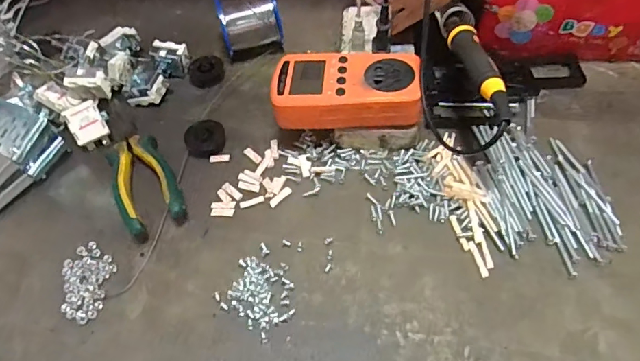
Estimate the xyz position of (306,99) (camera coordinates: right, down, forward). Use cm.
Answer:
(-1.1, -6.8, 37.8)

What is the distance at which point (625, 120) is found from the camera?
41.3cm

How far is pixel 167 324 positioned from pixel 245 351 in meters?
0.066

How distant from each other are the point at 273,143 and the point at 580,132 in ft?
0.925

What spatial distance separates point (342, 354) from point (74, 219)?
261 millimetres

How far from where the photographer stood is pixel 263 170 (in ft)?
1.366

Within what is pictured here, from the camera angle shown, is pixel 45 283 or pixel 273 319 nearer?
pixel 273 319

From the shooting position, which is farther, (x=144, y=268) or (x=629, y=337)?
(x=144, y=268)

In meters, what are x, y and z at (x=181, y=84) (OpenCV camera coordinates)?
(-0.152, -0.106, 0.501)

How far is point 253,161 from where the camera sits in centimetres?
42.4

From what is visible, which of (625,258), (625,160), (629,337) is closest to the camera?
(629,337)

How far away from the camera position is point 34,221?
15.91 inches

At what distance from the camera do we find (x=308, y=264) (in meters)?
0.357

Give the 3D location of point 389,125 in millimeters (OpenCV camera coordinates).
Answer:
(60, -47, 390)

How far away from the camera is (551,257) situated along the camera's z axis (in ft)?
1.128

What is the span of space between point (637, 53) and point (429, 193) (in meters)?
0.274

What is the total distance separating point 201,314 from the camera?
34.2cm

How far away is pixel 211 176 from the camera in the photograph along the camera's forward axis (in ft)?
1.367

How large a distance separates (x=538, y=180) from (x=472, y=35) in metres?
0.135

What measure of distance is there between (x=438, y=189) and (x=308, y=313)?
0.150m

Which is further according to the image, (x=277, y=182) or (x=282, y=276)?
(x=277, y=182)

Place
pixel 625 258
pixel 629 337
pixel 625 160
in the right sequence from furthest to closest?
pixel 625 160 > pixel 625 258 > pixel 629 337

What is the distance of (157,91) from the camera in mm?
475
